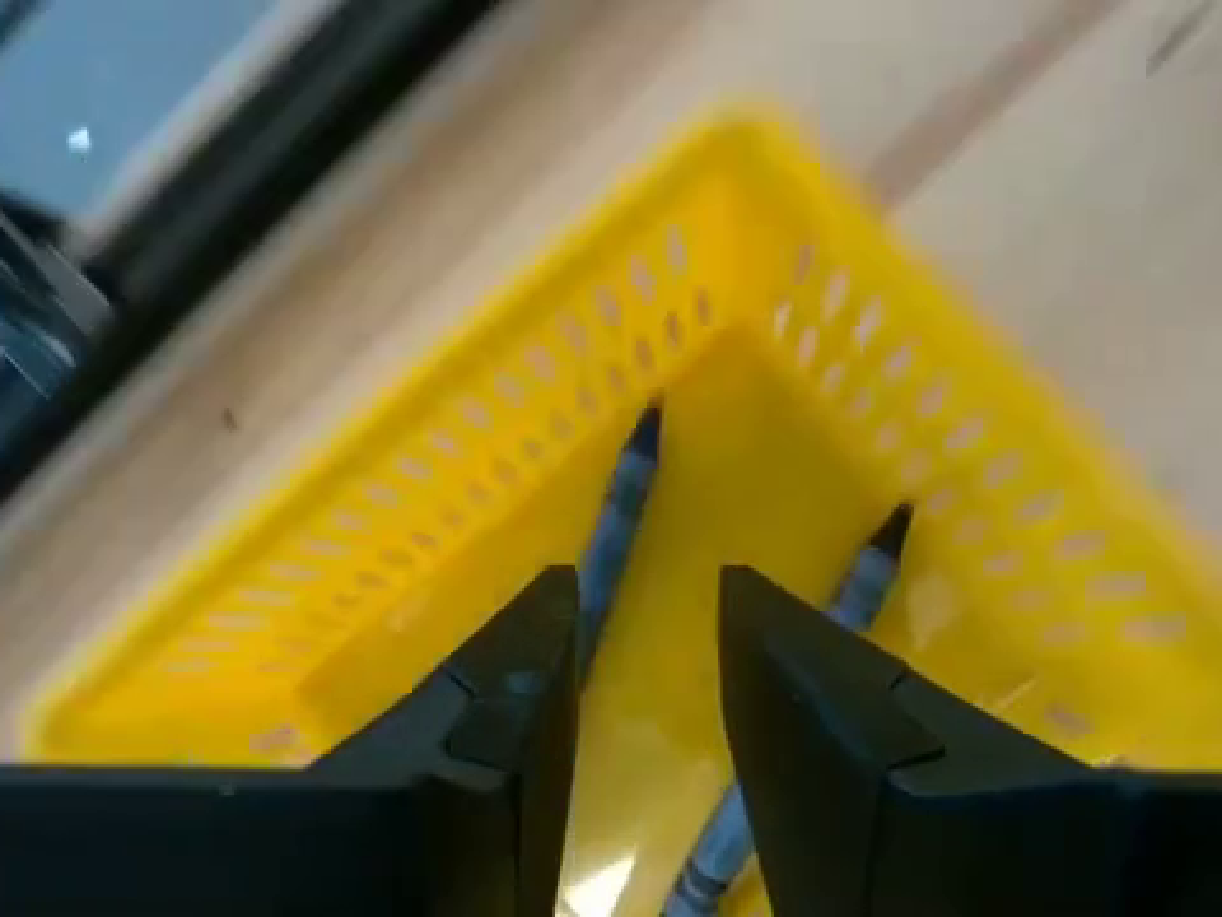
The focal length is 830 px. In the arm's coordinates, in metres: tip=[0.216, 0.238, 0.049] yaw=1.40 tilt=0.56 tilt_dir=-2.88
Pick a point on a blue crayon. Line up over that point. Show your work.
Blue crayon: pixel (724, 844)
Spot straight below the gripper: (706, 605)
Gap right in the picture ≈ 0.003 m
Gap up in the picture ≈ -0.044 m
Picture right, in the arm's axes = (cos(yaw), sin(yaw)) = (cos(1.40), sin(1.40)) = (0.170, 0.985)
Picture up, in the arm's axes = (-sin(yaw), cos(yaw)) = (-0.985, 0.170)
Move = gap right × picture right + gap up × picture up = 0.003 × (0.170, 0.985) + (-0.044) × (-0.985, 0.170) = (0.044, -0.005) m
Goal = tip + move = (0.216, 0.238) + (0.044, -0.005) = (0.260, 0.233) m
Length of the move = √(0.044² + (-0.005)²) = 0.044 m
Lined up before the move (within 0.02 m)? 0.044 ≥ 0.02, so no
